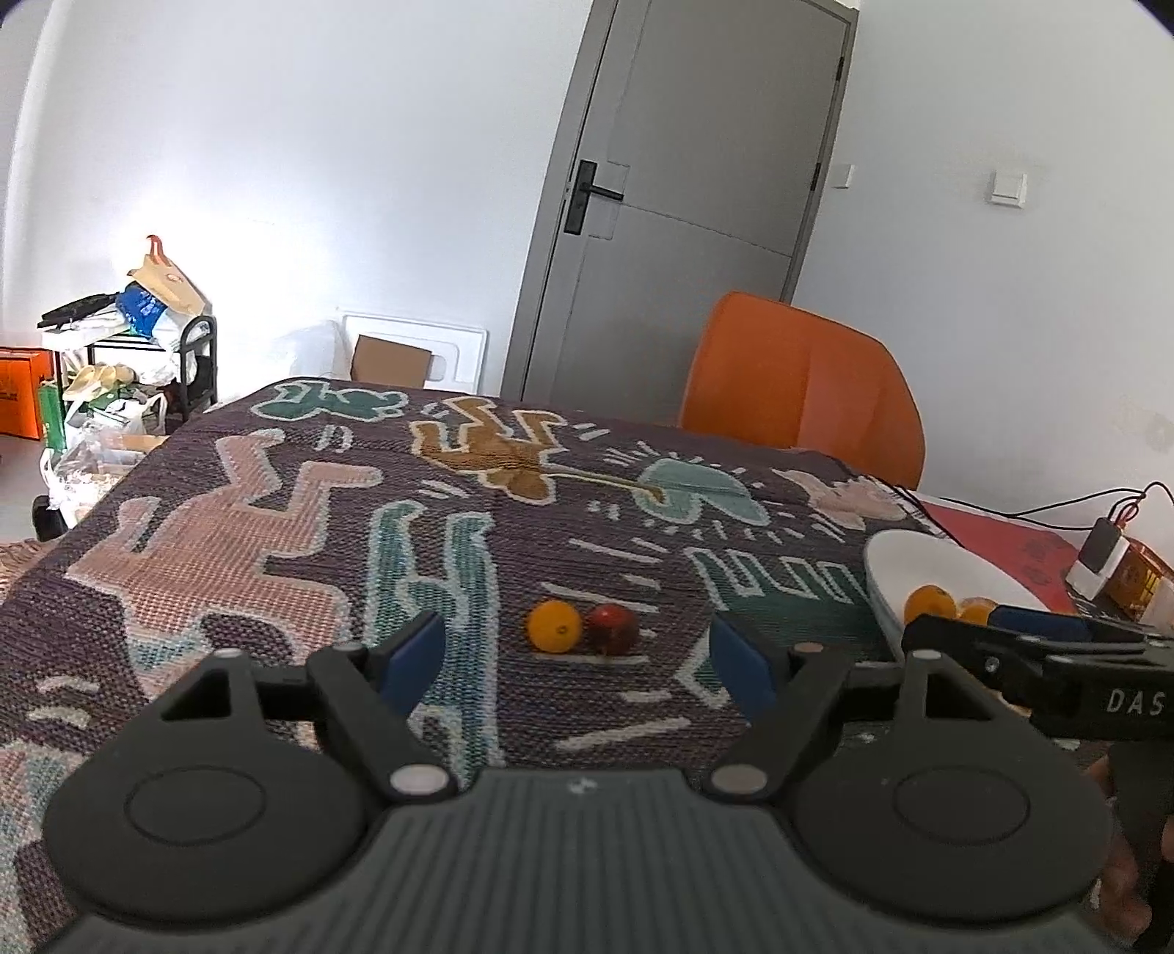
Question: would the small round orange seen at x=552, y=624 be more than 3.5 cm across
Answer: No.

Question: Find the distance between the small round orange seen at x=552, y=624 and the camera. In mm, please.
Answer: Around 235 mm.

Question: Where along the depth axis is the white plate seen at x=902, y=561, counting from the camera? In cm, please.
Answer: Around 34.9 cm.

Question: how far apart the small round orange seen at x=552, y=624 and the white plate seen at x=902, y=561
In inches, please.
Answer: Around 10.8 in.

